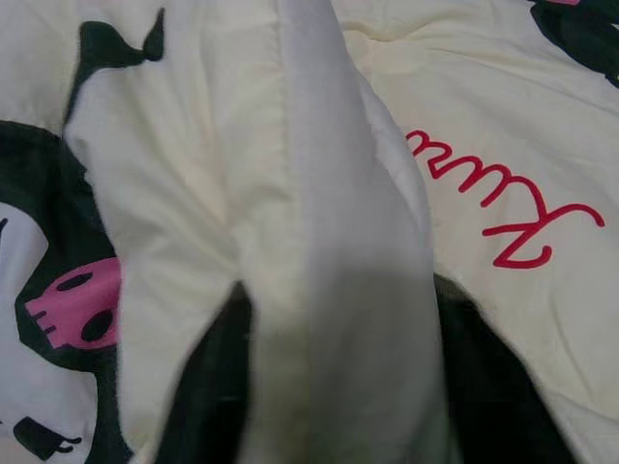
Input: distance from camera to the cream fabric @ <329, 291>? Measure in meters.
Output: 0.069 meters
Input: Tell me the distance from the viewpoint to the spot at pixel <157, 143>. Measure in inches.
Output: 4.8 inches
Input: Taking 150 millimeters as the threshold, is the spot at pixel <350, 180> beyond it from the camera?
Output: no
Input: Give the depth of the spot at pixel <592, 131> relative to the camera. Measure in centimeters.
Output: 20.2 centimeters
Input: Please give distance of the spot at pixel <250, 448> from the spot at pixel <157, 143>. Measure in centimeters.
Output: 9.2 centimeters
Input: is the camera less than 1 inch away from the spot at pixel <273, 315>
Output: no
